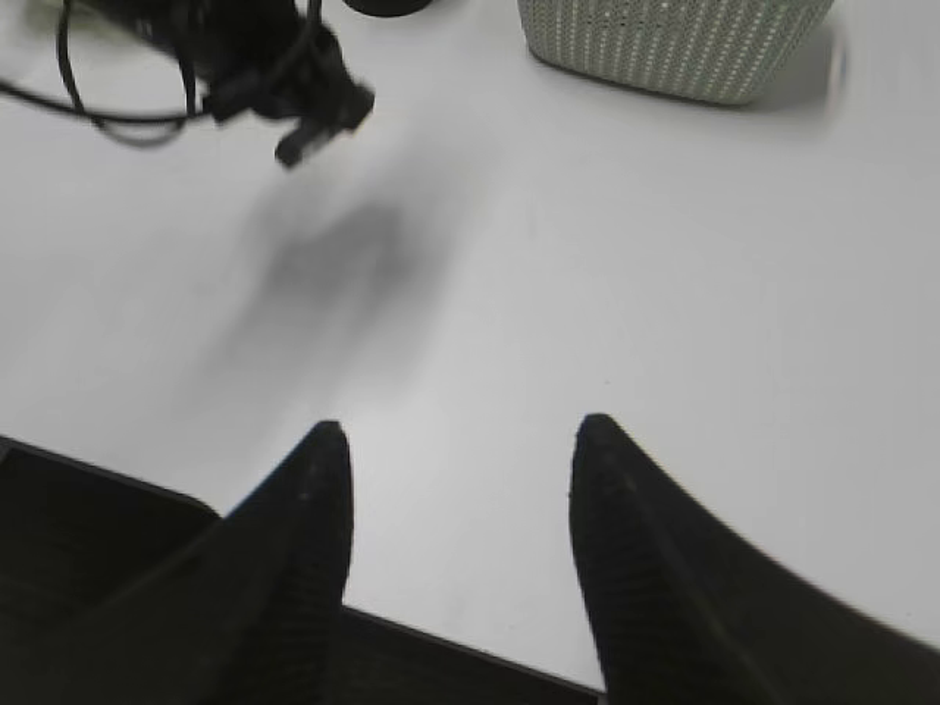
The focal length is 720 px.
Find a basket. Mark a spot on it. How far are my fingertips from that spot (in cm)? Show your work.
Where the fingertips would meet: pixel (466, 477), depth ≈ 12.1 cm
Basket: pixel (699, 50), depth ≈ 42.7 cm
Forward = object depth - fingertip depth = 42.7 - 12.1 = 30.6 cm
Right of the fingertips ≈ 13.5 cm
Down from the fingertips ≈ -18.8 cm
Distance = √(forward² + right² + down²) = √(30.6² + 13.5² + (-18.8)²) = 38.4 cm
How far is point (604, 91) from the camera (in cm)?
47.1
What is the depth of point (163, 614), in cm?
6.7
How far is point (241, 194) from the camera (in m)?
0.42
